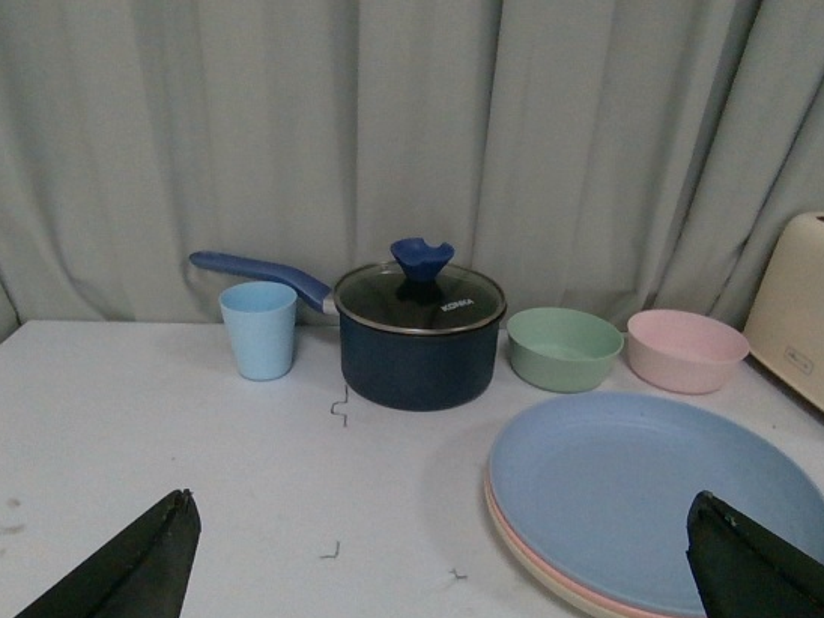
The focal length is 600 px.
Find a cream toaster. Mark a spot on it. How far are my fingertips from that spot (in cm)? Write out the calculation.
Where the fingertips would meet: at (428, 496), depth ≈ 10.2 cm
Cream toaster: at (802, 322), depth ≈ 59.4 cm
Forward = object depth − fingertip depth = 59.4 − 10.2 = 49.2 cm
Right of the fingertips ≈ 41.8 cm
Down from the fingertips ≈ -6.8 cm
Straight-line distance = √(forward² + right² + down²) = √(49.2² + 41.8² + (-6.8)²) = 64.9 cm
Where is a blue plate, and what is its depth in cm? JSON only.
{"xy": [597, 474], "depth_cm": 48.4}
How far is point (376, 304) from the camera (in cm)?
56.7
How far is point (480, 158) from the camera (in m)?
0.595
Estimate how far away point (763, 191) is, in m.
0.613
